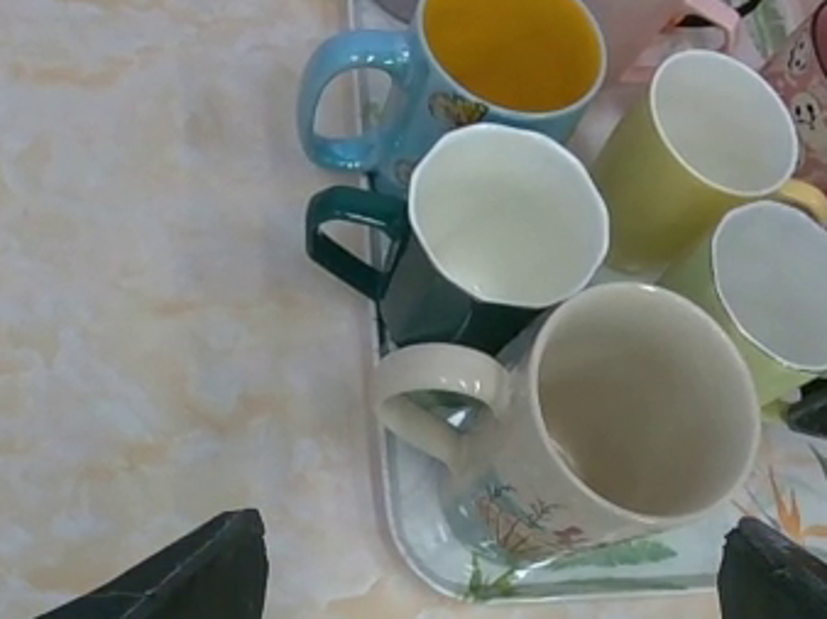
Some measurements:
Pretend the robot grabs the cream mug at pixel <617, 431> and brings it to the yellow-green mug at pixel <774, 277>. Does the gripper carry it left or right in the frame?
right
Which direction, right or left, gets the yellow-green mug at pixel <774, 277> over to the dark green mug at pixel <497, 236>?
left
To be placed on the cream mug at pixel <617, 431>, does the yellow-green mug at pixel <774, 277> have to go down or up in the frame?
down
